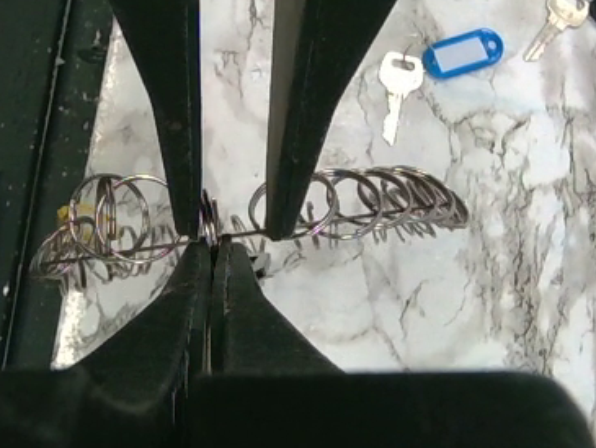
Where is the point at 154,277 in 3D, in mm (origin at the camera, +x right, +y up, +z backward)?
(-80, -29, -354)

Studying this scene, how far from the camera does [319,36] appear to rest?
0.341 ft

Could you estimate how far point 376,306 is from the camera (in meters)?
0.37

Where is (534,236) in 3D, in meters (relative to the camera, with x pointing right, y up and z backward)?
(0.135, -0.006, -0.380)

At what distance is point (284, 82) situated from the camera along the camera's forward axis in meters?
0.12

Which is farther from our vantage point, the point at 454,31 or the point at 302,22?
the point at 454,31

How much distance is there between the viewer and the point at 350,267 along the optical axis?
367 mm

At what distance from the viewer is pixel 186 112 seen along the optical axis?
0.11 metres

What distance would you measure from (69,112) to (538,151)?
271 mm

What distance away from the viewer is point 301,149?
0.12 metres

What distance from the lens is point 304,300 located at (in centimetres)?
36.3

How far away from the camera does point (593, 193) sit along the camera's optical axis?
385 millimetres

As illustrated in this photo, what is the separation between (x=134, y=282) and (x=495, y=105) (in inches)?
9.07

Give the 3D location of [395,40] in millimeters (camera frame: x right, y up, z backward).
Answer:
(57, 107, -373)

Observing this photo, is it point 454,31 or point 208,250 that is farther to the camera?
point 454,31

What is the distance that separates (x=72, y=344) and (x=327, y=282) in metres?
0.14

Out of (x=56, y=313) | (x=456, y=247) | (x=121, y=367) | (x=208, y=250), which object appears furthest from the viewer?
(x=456, y=247)

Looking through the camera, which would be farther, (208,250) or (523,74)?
(523,74)

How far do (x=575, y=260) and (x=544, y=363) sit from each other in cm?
6.1

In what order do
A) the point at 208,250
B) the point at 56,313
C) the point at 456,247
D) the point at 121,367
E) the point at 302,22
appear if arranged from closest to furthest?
the point at 121,367
the point at 302,22
the point at 208,250
the point at 56,313
the point at 456,247

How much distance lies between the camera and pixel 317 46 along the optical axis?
0.10 meters

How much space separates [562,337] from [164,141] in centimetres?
32.5
